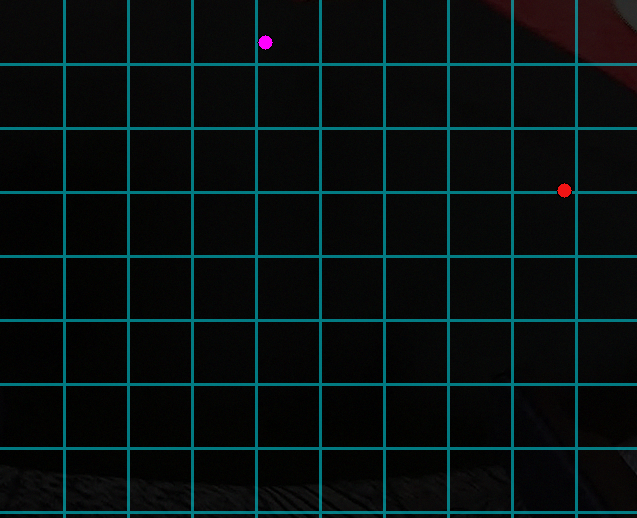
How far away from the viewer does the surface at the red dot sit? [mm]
155 mm.
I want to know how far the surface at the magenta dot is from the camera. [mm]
149 mm.
